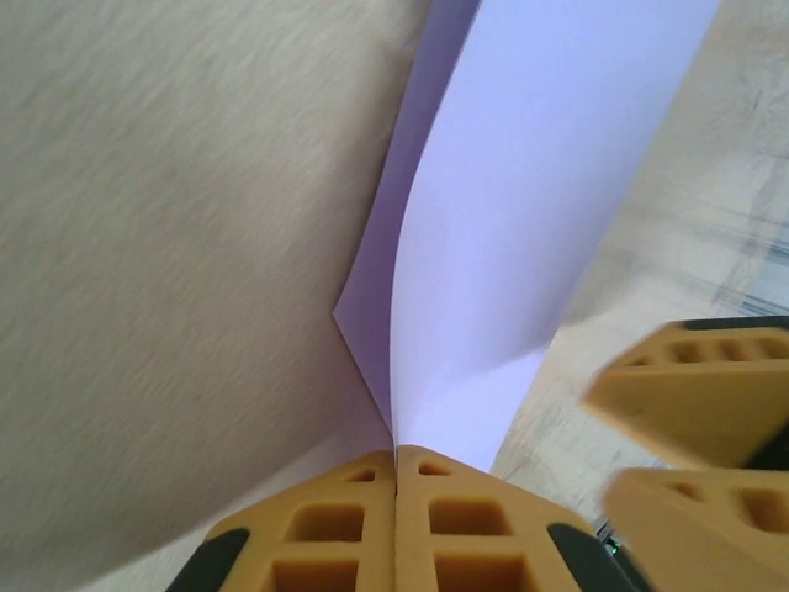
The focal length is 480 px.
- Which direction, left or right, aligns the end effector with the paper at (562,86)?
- right
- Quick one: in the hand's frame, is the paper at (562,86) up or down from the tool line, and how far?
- up 0.066 meters
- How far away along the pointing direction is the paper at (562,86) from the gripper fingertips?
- 0.052 meters
